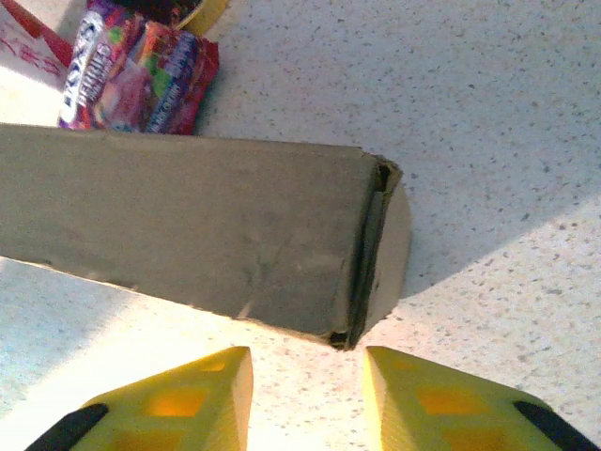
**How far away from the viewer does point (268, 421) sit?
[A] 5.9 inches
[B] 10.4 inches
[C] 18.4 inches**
[B]

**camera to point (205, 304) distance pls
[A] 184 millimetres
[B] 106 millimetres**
[B]

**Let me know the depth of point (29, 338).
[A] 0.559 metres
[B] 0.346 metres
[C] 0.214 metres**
[B]

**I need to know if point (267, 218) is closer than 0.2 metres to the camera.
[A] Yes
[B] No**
[A]

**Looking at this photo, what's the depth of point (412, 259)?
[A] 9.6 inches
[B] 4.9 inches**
[A]

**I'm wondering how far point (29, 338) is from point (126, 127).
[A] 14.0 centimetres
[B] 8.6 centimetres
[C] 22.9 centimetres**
[C]

